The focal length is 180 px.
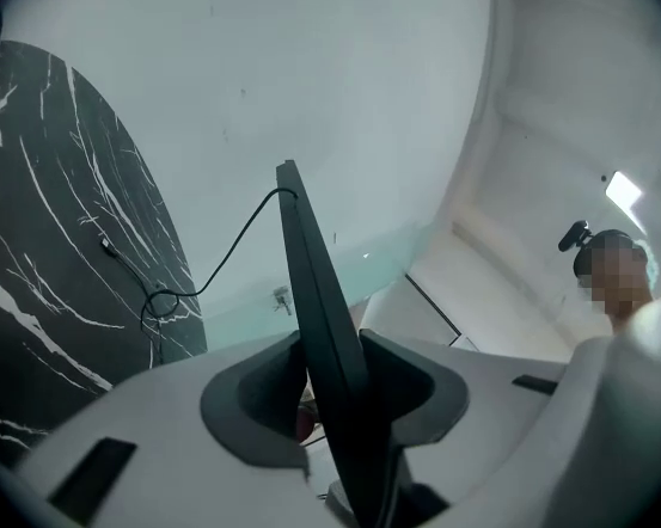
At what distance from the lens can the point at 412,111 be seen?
2.171ft

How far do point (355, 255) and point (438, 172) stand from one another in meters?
0.87

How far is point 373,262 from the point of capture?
1.46m

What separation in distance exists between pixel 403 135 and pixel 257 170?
737mm

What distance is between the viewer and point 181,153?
42.1cm

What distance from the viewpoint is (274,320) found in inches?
48.41

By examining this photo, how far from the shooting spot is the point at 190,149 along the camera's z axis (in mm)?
430

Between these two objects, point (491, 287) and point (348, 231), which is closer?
point (348, 231)

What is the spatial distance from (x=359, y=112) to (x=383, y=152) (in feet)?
0.83

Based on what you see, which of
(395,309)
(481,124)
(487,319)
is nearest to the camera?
(481,124)

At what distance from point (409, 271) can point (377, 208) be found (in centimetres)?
124.4

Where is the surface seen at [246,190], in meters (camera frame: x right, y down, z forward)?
(-0.328, -0.282, 0.633)

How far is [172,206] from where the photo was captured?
0.52 meters

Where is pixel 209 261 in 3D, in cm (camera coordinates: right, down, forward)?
(-56.8, -0.5, 76.5)

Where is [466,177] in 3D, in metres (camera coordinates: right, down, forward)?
(1.554, -0.956, 1.613)

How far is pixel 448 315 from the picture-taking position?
5.730ft

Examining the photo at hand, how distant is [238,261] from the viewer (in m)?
0.85

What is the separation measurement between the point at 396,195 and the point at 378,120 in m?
0.51

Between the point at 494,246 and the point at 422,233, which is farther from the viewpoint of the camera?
the point at 494,246

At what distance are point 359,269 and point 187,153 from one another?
1.28 meters

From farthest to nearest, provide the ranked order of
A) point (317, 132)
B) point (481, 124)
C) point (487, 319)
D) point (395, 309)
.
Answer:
point (395, 309) > point (487, 319) > point (481, 124) > point (317, 132)

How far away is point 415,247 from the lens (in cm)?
165.6

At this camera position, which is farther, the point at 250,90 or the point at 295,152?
the point at 295,152
